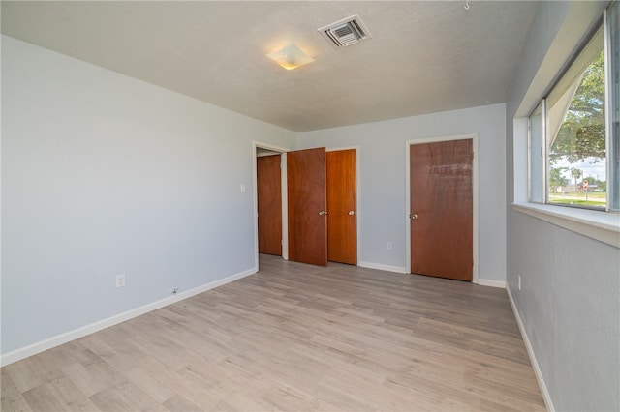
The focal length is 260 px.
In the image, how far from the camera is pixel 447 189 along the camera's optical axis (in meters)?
3.59

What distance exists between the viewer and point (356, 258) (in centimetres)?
433

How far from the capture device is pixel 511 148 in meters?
2.75

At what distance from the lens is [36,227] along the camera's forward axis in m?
2.00

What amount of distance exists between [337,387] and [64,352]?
2.10 meters

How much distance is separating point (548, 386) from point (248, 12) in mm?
2800

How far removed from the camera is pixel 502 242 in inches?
130

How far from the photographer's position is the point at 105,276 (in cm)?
238

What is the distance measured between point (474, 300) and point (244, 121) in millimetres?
3698

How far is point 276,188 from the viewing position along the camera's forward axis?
16.5ft

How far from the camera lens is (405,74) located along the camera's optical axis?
2467mm

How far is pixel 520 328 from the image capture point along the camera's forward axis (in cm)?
221

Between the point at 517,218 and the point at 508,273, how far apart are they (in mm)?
999

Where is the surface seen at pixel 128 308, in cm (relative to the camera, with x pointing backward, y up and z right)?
(-254, -99, -177)

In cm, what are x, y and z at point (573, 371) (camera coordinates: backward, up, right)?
(-112, -72, 114)

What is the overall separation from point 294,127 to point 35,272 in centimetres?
360

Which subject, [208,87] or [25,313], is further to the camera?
[208,87]

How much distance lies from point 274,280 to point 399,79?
2874 millimetres

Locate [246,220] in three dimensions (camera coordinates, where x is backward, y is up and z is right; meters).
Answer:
(-3.87, -0.22, -0.94)

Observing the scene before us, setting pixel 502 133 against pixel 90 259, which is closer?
pixel 90 259

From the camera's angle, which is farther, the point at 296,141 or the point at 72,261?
the point at 296,141

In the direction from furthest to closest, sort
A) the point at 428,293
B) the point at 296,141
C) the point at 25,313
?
1. the point at 296,141
2. the point at 428,293
3. the point at 25,313

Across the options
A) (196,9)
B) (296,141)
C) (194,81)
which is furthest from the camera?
(296,141)
